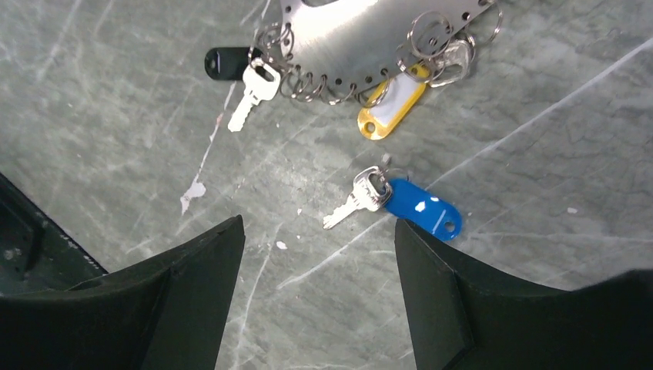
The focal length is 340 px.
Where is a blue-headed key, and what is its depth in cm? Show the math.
Location: (413, 204)
Edge pixels: (392, 193), (460, 230)
Apparent span = √((460 - 392)² + (230 - 193)²) = 77 px
Physical span ≈ 4.2 cm
Distance from the camera = focal length · physical span / apparent span = 340 · 4.2 / 77 = 18.5 cm
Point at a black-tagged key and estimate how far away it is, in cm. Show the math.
Location: (225, 59)
Edge pixels: (227, 47), (227, 80)
Apparent span = 80 - 47 = 33 px
Physical span ≈ 2.2 cm
Distance from the camera = focal length · physical span / apparent span = 340 · 2.2 / 33 = 22.7 cm
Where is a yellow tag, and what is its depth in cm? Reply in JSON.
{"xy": [380, 119], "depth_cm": 19.2}
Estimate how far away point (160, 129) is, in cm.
25.8
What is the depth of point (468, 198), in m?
0.185
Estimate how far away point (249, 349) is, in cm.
25.7
